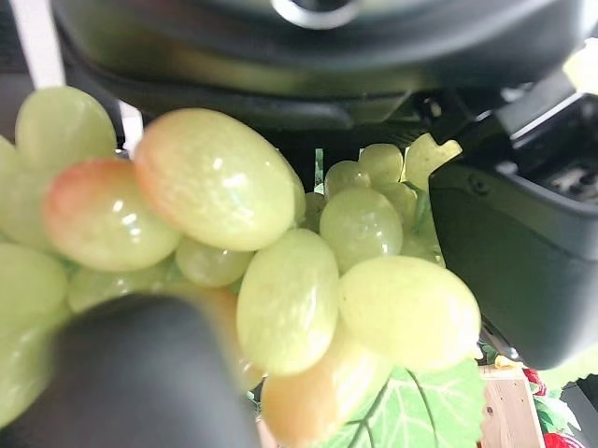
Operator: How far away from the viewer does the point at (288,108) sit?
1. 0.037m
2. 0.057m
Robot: 2
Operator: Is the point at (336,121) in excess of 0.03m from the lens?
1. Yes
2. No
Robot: 1
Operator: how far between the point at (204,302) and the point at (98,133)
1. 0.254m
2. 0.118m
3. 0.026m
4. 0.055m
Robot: 4
